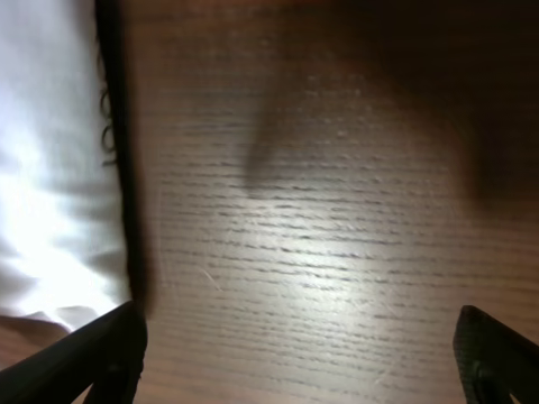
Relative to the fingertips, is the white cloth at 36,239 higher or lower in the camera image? higher
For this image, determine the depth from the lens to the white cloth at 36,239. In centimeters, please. ~14.9 cm
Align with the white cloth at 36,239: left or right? left
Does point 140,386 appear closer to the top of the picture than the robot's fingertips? no
